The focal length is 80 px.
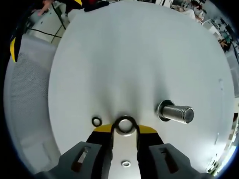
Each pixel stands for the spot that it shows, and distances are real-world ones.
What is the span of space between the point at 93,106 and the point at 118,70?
0.239ft

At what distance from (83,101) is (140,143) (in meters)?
0.11

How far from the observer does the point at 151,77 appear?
0.413ft

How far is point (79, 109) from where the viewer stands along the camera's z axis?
0.12 meters

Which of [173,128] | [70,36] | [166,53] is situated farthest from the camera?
[70,36]

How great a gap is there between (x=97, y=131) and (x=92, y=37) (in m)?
0.18

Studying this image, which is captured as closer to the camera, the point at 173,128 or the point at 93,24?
the point at 173,128

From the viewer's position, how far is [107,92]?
12.6 cm

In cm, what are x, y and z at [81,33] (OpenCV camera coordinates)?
(-10.2, -14.7, 15.6)

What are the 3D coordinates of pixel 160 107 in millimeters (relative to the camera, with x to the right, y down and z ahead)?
(60, 27, 106)

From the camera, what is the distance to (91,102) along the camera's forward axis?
0.12m

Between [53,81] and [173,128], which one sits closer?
[173,128]

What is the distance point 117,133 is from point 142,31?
21.8 centimetres

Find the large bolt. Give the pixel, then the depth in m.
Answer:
(178, 113), 0.063 m

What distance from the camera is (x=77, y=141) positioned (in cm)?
11.4

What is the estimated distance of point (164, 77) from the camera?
125 mm

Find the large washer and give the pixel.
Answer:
(124, 119)

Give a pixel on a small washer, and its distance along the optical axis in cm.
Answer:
[96, 121], 11.9 cm

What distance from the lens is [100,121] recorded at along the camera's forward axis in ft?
0.39

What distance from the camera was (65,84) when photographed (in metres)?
0.13
